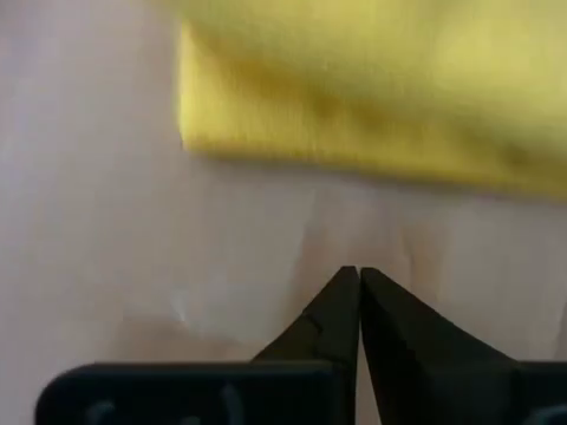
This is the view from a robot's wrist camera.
the depth at pixel 161,272, in millimetres? Answer: Roughly 105 mm.
Is the gap between the camera and pixel 90,279 smaller than 60 mm? Answer yes or no. Answer: No.
the depth at pixel 551,275, in millimetres? Answer: Roughly 110 mm.
Find the distance between pixel 380,184 and the camera. Measure in millimetres. Answer: Roughly 108 mm.
Let me know the depth of pixel 53,337. Measure in millimetres. Answer: Roughly 103 mm.
What is the depth value of pixel 144,331, in millimetres? Answer: Roughly 104 mm.
